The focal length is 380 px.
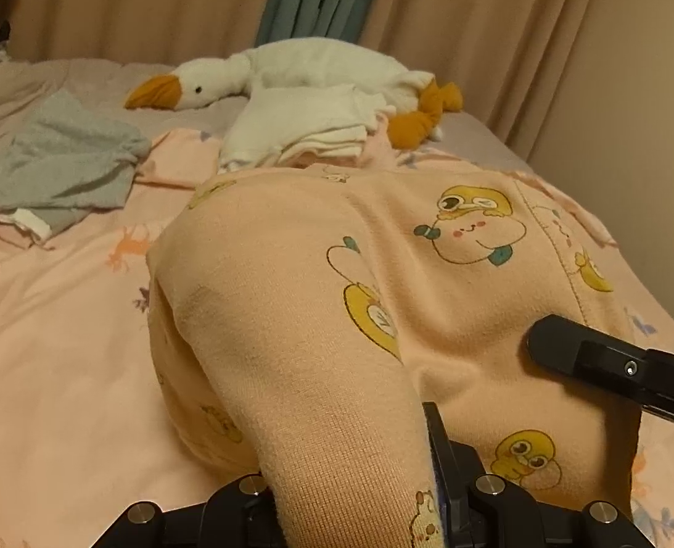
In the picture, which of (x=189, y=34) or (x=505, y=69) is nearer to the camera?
(x=189, y=34)

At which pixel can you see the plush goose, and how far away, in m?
(300, 71), 0.804 m

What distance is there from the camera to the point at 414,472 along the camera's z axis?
0.066 metres

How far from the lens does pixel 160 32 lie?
1.027 m

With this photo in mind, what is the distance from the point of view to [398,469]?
65 mm

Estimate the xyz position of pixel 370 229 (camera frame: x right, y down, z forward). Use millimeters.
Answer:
(13, -17, 142)

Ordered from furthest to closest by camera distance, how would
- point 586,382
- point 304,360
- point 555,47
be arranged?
point 555,47, point 586,382, point 304,360

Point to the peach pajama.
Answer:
[375,288]

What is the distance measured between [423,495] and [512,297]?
0.297ft

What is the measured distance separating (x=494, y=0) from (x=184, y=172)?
4.475ft

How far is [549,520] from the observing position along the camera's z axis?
5.8 cm

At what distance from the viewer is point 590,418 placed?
10.9cm

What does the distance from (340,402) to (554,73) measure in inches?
72.47

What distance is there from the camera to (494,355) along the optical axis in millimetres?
126

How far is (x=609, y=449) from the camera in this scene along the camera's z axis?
10.5 centimetres

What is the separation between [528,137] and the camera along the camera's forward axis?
5.012ft

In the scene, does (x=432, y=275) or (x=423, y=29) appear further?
(x=423, y=29)

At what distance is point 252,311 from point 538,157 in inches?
72.78

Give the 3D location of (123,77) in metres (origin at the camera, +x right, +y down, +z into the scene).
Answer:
(-0.639, -0.595, 0.894)
